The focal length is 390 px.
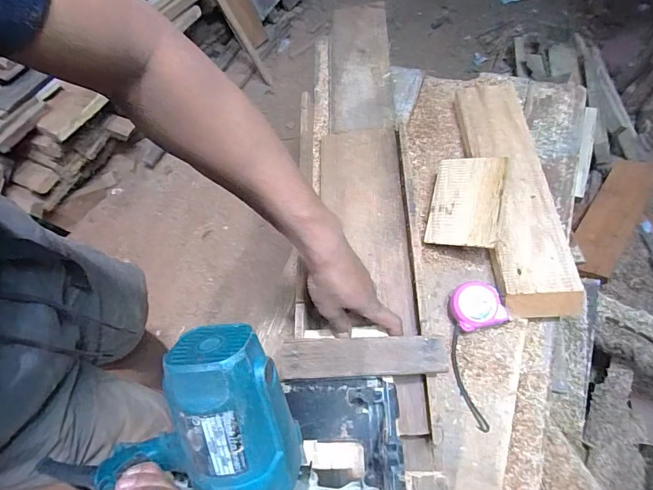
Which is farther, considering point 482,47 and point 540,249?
point 482,47

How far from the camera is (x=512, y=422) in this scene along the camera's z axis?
503 mm

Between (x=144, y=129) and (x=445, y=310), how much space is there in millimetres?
452

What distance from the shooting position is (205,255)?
1367 millimetres

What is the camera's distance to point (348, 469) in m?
0.422

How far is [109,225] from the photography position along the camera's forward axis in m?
1.453

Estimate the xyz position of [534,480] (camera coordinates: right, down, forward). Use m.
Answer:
(0.258, 0.291, 0.485)

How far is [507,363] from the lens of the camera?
531 millimetres

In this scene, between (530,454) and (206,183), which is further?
(206,183)

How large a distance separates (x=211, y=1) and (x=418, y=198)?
1.297 m

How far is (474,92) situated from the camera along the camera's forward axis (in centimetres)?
71.6

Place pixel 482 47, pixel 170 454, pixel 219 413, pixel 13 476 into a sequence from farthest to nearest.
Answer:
pixel 482 47 > pixel 13 476 > pixel 170 454 > pixel 219 413

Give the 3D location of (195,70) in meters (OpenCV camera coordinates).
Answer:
(-0.101, -0.136, 0.304)

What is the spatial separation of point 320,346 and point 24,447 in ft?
1.206

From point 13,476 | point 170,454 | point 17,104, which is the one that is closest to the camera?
point 170,454

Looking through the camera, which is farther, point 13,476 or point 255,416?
point 13,476

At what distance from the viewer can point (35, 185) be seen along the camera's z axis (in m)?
1.256

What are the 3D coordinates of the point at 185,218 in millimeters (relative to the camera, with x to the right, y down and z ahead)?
(-512, -99, 1450)

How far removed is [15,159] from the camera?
1.242m

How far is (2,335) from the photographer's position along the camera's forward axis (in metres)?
0.454

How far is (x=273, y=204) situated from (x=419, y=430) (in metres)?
0.305

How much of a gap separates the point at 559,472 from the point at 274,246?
3.255 feet

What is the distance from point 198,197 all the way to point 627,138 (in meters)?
1.469
